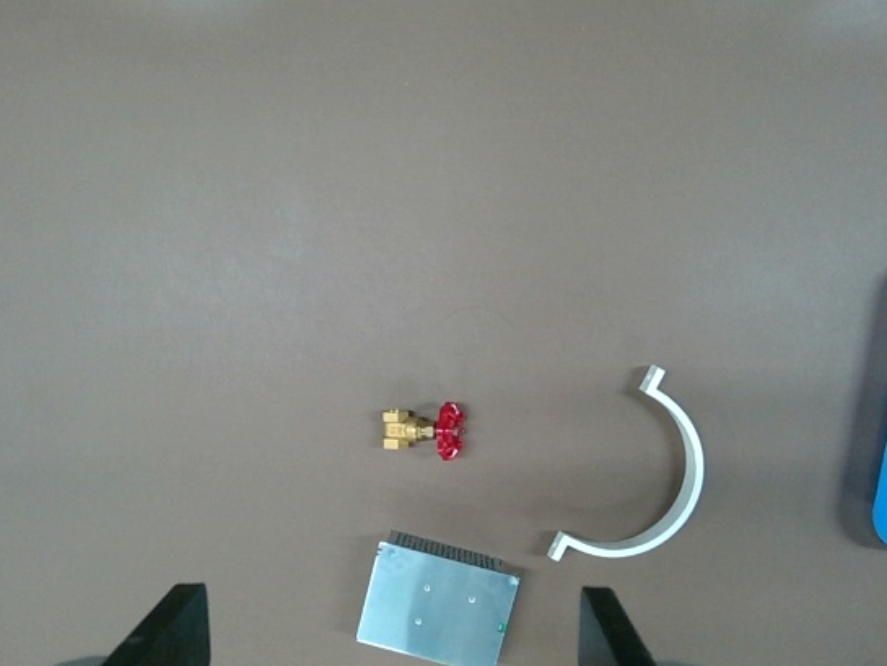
In the left-right direction, how far is the red handwheel located at (451, 430) from the fingers?
1) left: 2.6 cm
2) right: 2.6 cm
2
How deep is the red handwheel located at (451, 430) relative to the fingertips, in the gripper's pointing direction?
1) 19.2 cm
2) 9.4 cm
3) 4.6 cm
4) 39.2 cm
4
Give me the fingertip distance to the grey metal box located at (438, 604).
1) 42.5 cm
2) 91.4 cm
3) 62.4 cm
4) 134.0 cm
1
